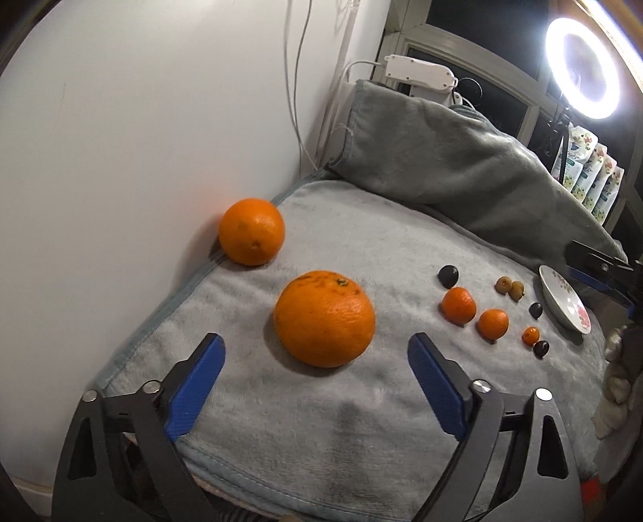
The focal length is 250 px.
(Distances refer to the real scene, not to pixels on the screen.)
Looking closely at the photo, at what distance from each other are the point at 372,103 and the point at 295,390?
0.416 metres

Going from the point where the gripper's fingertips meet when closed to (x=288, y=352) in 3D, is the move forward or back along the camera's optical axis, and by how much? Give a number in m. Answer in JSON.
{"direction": "forward", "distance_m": 0.031}

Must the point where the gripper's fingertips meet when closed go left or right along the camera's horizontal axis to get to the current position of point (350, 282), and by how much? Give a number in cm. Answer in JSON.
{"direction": "right", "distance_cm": 2.4}

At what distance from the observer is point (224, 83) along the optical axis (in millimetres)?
148

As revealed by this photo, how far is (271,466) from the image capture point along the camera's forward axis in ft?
0.353

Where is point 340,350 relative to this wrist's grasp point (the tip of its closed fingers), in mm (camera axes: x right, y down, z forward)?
(16, 18, 18)

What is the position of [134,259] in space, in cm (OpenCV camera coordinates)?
(-13.1, -0.5, 14.3)

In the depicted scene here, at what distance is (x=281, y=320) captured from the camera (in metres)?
0.159

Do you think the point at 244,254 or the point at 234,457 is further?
the point at 244,254

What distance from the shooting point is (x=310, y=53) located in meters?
0.232

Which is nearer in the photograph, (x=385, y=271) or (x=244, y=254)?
(x=244, y=254)

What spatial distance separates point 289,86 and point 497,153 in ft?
1.130

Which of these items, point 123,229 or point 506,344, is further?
point 506,344

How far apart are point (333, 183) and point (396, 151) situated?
0.125m

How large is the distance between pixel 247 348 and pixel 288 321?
41 mm

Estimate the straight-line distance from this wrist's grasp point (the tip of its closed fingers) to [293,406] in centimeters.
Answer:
5.9

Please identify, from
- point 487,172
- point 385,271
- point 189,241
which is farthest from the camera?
point 487,172

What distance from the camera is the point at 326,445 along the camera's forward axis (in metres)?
0.124

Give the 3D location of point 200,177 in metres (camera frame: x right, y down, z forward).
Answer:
(-0.097, -0.074, 0.181)

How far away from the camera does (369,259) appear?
276mm

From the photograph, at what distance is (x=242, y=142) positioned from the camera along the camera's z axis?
0.708 feet

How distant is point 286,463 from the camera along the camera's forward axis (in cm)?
11.1

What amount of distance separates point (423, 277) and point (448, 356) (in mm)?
109

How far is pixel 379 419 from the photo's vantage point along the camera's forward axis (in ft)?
0.464

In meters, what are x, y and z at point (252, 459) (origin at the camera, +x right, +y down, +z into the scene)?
(-0.038, 0.114, 0.108)

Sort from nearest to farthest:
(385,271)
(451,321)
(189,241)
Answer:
(189,241) → (451,321) → (385,271)

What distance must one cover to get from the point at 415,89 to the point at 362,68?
146 millimetres
